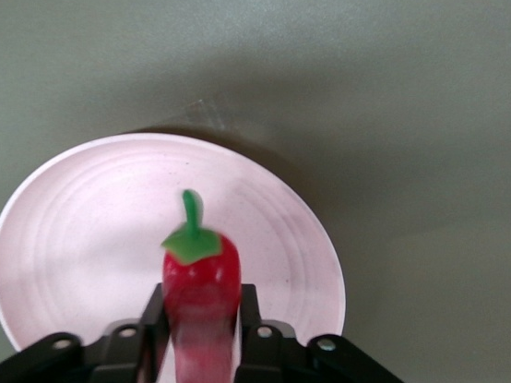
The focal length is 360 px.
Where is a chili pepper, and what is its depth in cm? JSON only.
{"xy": [198, 286], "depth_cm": 13.2}
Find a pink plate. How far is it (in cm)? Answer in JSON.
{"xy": [77, 231], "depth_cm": 20.9}
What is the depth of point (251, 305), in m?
0.140
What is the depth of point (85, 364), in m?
0.108
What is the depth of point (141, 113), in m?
0.189
